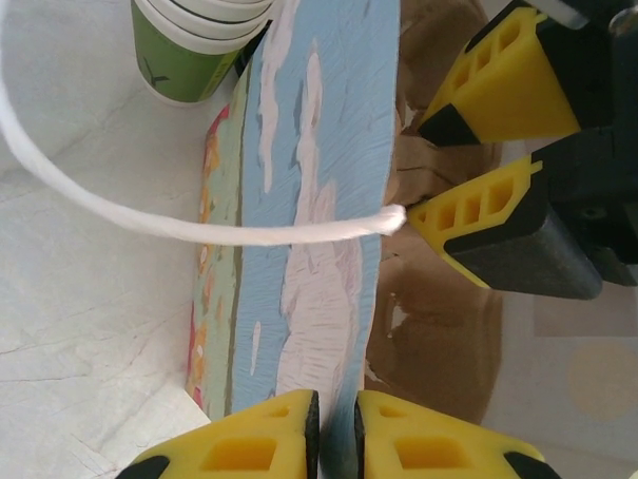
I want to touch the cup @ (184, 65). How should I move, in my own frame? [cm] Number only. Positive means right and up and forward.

[-10.1, 6.5, 24.2]

